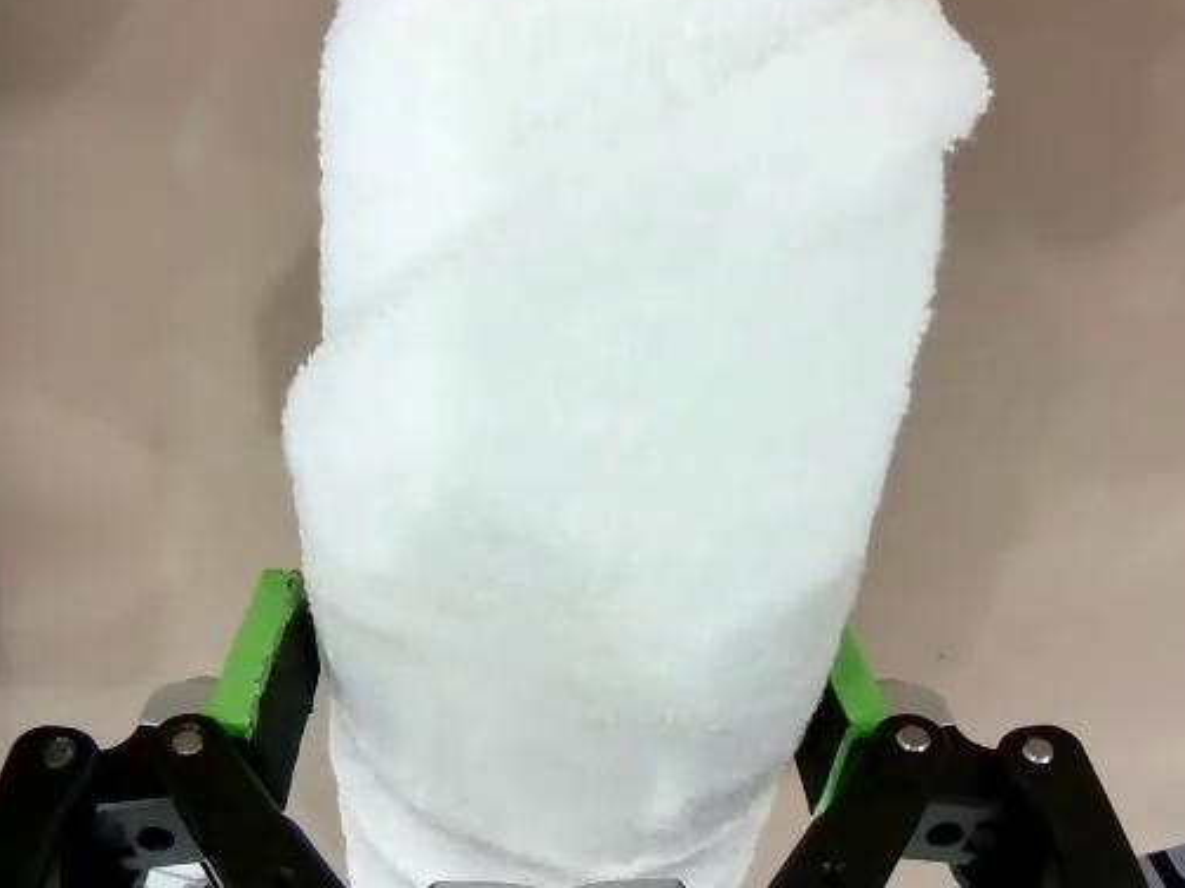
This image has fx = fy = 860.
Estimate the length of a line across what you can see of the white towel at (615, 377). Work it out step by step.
Real span ≈ 6.3 cm
Edges: (317, 346), (905, 408)
Span in pixels = √((905 − 317)² + (408 − 346)²) = 591 px
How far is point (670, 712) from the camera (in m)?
0.093
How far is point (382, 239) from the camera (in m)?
0.081
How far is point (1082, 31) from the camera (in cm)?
13.6
